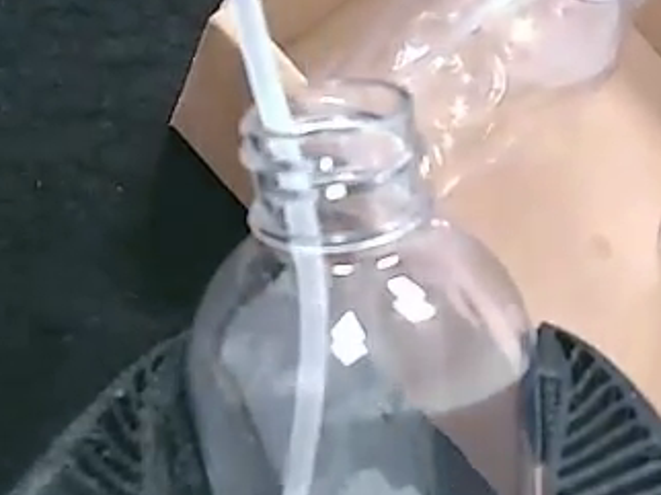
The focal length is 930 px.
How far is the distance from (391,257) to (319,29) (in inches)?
5.46

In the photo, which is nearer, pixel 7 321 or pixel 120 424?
pixel 120 424

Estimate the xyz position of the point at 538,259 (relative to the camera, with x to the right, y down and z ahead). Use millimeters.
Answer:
(57, 3, 253)

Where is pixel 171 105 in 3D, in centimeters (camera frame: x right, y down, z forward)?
(-3.9, -3.5, 23.1)

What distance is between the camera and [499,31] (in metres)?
0.161

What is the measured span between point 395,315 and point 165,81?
0.131 metres

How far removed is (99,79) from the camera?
0.745ft

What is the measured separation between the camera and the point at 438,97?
17.4 centimetres

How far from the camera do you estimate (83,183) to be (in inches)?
8.57

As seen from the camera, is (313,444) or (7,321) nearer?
(313,444)

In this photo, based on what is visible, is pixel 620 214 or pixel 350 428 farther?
pixel 620 214

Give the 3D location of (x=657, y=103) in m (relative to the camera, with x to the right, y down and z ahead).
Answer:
(0.102, -0.045, 0.285)

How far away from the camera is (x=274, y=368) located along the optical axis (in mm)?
123

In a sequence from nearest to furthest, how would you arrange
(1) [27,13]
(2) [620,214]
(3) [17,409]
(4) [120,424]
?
(4) [120,424] < (3) [17,409] < (1) [27,13] < (2) [620,214]

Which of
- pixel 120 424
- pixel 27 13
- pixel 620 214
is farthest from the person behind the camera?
pixel 620 214

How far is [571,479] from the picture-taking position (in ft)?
0.337

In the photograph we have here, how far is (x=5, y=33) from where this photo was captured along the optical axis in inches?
8.76

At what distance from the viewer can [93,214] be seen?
216 millimetres

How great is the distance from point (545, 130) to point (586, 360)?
0.153 m

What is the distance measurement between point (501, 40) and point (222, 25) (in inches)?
2.18

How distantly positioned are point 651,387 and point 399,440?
0.152 m

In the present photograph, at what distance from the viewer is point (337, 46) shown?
0.248 m
